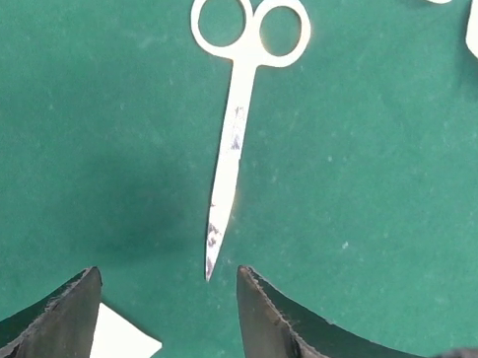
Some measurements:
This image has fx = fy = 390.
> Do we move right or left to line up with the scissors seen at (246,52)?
Right.
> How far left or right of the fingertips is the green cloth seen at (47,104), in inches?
2.1 inches left.
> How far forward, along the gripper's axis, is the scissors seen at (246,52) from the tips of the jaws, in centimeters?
8.2 centimeters.
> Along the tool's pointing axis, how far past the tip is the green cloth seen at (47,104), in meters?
0.061 meters.
